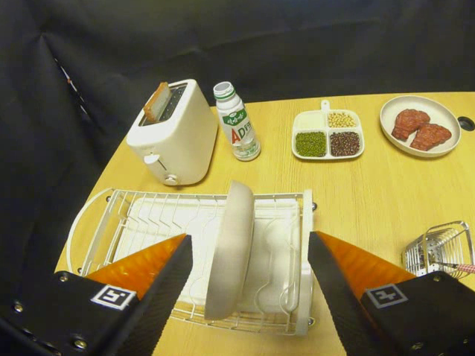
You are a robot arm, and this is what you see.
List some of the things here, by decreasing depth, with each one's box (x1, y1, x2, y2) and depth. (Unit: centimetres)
white divided plate: [290, 100, 365, 160], 56.3 cm
fried chicken piece: [391, 109, 430, 142], 48.8 cm
white divided plate: [380, 95, 461, 158], 47.4 cm
white bottle: [213, 81, 261, 161], 45.7 cm
bread slice: [144, 82, 171, 122], 44.6 cm
fried chicken piece: [410, 123, 452, 151], 44.0 cm
white toaster: [126, 79, 219, 186], 42.1 cm
white dish rack: [78, 190, 314, 335], 28.9 cm

